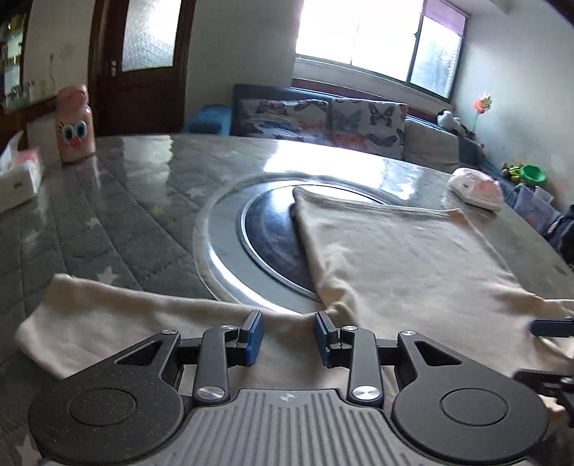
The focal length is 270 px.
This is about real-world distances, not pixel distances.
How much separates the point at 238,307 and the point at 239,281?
0.06 meters

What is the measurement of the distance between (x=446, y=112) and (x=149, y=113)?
258.0 centimetres

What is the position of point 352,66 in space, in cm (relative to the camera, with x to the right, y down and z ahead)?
(66.1, -186.1, 214.8)

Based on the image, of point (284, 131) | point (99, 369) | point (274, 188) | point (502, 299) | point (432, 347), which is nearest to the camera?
point (99, 369)

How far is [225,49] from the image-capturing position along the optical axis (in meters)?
1.44

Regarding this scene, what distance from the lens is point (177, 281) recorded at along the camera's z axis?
0.667 feet

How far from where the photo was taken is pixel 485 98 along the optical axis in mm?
1666

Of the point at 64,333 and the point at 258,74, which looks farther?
the point at 258,74

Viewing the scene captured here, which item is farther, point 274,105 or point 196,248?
point 274,105

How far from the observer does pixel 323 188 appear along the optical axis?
1.276ft

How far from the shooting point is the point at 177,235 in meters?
0.25

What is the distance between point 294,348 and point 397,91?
2954 mm

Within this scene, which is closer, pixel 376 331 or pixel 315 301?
pixel 376 331

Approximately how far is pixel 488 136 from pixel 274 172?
9.179 ft

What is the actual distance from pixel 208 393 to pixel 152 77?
2.32 m

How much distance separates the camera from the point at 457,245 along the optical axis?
30.8cm

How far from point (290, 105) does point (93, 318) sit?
1.76m

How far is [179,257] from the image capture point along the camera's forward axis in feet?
0.74

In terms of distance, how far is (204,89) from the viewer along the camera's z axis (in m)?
1.59

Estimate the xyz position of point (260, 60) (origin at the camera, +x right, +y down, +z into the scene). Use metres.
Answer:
(-0.185, -1.362, 1.533)

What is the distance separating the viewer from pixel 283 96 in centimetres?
162.3

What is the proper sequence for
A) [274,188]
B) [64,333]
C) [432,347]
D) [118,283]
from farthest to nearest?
[274,188] → [118,283] → [64,333] → [432,347]

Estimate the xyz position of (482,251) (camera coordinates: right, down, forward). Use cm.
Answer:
(27.3, -0.1, 30.1)
